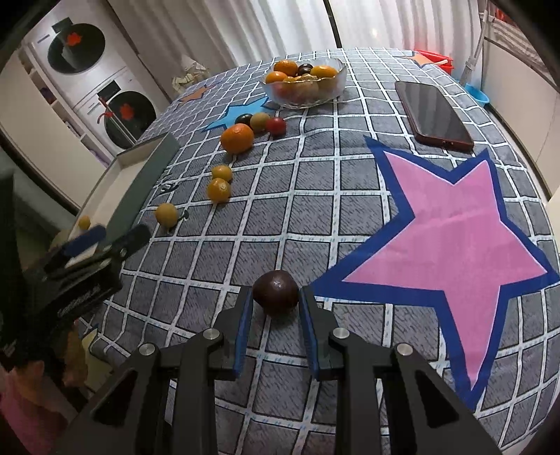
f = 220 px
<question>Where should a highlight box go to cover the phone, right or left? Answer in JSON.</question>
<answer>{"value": "right"}</answer>
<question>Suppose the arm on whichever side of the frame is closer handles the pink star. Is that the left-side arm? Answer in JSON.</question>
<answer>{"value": "no"}</answer>
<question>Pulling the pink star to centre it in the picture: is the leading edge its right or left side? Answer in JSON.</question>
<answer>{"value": "left"}</answer>
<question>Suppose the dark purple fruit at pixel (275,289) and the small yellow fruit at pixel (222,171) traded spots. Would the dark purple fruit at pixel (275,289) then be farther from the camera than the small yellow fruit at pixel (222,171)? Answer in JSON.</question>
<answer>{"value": "yes"}</answer>
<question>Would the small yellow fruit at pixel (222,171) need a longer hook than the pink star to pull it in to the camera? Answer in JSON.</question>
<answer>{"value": "yes"}</answer>
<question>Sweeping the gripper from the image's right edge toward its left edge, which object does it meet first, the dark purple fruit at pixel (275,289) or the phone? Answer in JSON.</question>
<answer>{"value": "the phone"}</answer>
